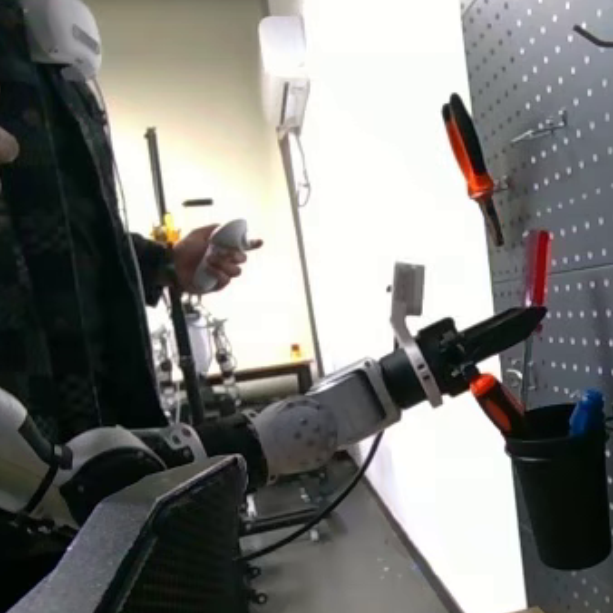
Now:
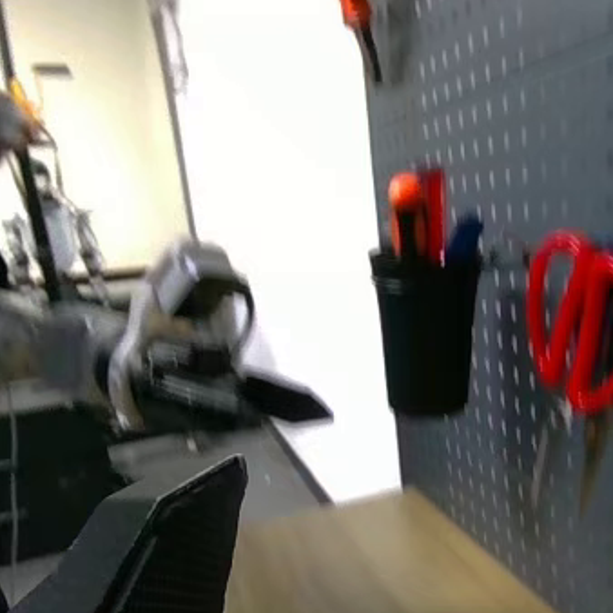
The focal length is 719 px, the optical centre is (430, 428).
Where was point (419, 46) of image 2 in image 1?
[538, 218]
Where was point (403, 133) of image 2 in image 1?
[524, 288]
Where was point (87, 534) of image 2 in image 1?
on the gripper
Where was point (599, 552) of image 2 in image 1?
out of view
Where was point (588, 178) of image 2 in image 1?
out of view
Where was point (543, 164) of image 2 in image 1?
out of view
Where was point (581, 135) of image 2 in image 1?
out of view
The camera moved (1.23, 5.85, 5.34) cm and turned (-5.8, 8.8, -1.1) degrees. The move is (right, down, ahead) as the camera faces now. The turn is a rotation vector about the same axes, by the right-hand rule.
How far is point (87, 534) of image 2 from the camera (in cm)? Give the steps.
Same point in image 1: it moves with the camera, so can't triangulate
Depth by eye ≈ 7.2 cm
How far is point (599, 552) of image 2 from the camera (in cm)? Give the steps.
Same point in image 1: out of view, so can't triangulate
Depth by eye ≈ 48.1 cm
